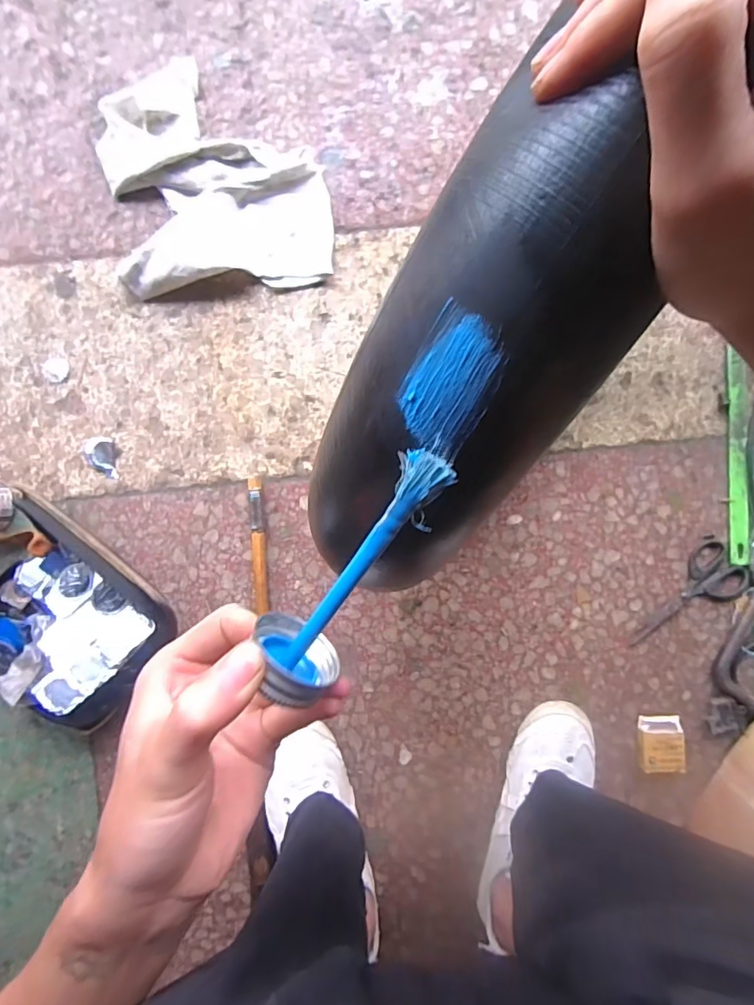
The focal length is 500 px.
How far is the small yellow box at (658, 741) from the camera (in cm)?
56.7
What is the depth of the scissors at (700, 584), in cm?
57.3
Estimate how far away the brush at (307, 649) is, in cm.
18.5
